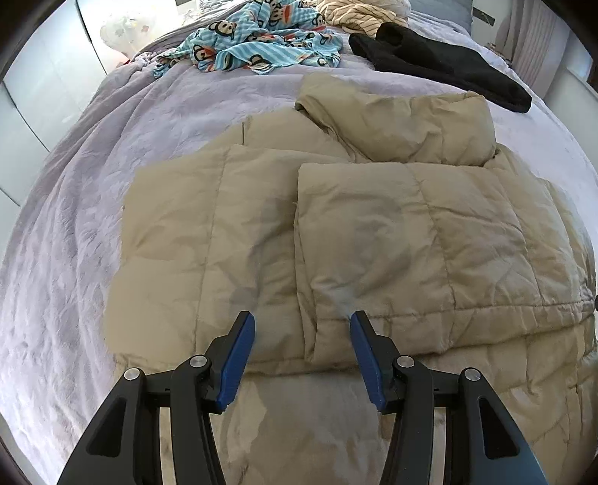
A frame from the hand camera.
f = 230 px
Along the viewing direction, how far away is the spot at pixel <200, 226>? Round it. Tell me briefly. I'd estimate 15 centimeters.
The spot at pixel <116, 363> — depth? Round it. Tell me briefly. Roughly 13 centimeters.
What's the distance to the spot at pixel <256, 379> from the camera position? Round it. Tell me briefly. The depth is 12 centimeters.
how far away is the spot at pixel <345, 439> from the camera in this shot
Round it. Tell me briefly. It's about 10 centimeters away.
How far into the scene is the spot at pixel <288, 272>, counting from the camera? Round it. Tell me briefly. Depth: 15 centimeters.
